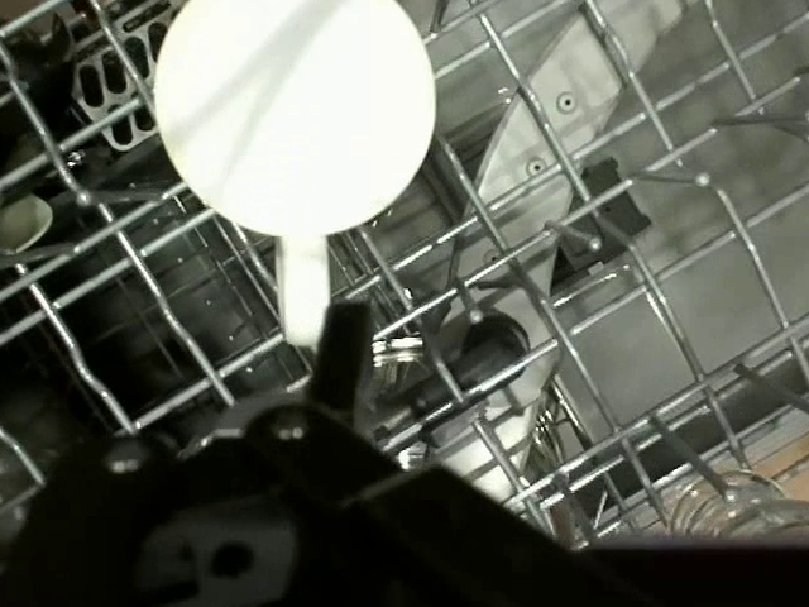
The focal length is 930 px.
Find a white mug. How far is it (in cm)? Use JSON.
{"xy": [291, 71], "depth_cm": 25.0}
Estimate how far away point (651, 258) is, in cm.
78.3
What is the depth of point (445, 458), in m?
0.406
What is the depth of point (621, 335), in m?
0.801
